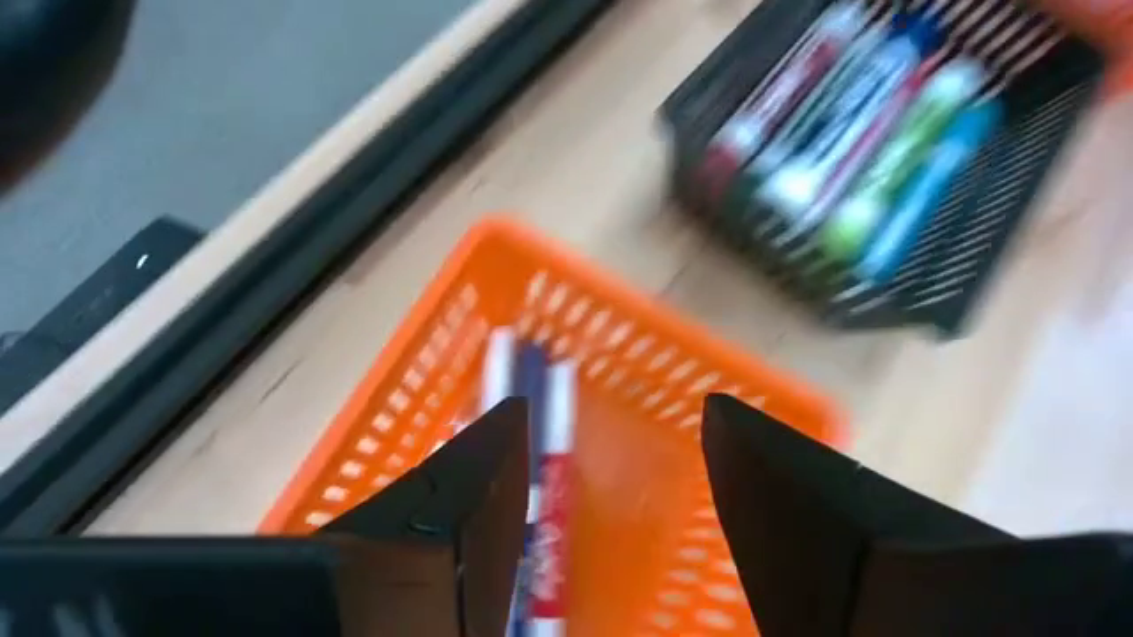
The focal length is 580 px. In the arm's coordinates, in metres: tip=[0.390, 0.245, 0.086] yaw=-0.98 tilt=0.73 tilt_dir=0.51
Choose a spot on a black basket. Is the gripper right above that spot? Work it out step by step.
Black basket: pixel (1045, 64)
Going straight down, the gripper lands at: (585, 478)
Offset right in the image ≈ 0.180 m
Offset up in the image ≈ 0.153 m
Image right, in the arm's axes = (cos(yaw), sin(yaw)) = (cos(-0.98), sin(-0.98)) = (0.557, -0.830)
Image up, in the arm's axes = (-sin(yaw), cos(yaw)) = (0.830, 0.557)
Move = offset right * image right + offset up * image up = 0.180 * (0.557, -0.830) + 0.153 * (0.830, 0.557) = (0.227, -0.064) m
Goal = tip + move = (0.390, 0.245) + (0.227, -0.064) = (0.617, 0.181) m
Distance to move = sqrt(0.227^2 + (-0.064)^2) = 0.236 m
Lined up (within 0.02 m)? 0.236 >= 0.02, so no
